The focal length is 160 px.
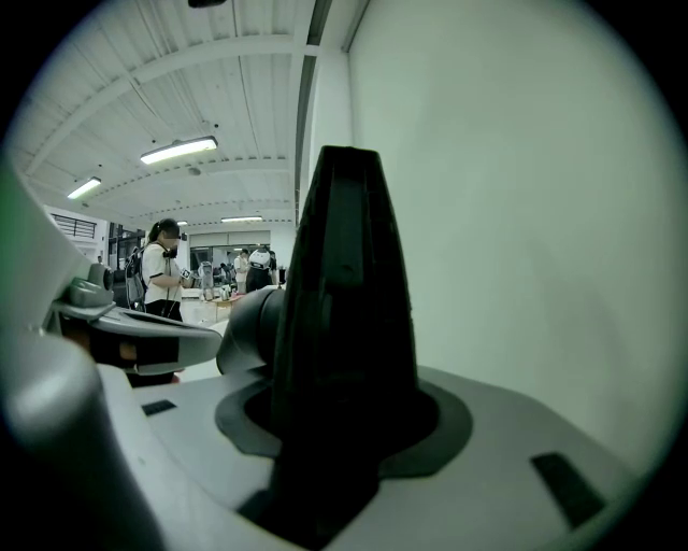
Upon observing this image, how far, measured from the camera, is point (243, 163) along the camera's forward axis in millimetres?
2190

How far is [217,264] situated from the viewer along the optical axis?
4.303 metres

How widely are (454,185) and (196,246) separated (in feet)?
20.304

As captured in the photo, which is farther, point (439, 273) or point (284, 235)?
point (284, 235)

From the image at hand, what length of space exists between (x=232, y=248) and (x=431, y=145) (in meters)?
5.438

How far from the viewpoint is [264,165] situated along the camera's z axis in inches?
90.93

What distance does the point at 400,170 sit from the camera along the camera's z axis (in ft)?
1.204

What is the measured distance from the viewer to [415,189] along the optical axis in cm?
32.9

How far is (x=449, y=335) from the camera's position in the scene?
0.860ft

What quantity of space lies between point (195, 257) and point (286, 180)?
389.4cm

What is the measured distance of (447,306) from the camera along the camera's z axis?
10.63 inches

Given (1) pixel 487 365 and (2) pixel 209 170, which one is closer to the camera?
(1) pixel 487 365

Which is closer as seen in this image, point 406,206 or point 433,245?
point 433,245

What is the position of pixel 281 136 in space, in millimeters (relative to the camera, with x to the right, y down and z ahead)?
(-912, -2016, 1807)

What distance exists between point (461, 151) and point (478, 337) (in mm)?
310

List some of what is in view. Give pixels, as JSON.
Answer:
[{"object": "black nozzle", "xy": [345, 280]}]

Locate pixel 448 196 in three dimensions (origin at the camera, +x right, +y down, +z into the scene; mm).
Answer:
(187, -146, 247)

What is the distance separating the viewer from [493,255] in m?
0.183
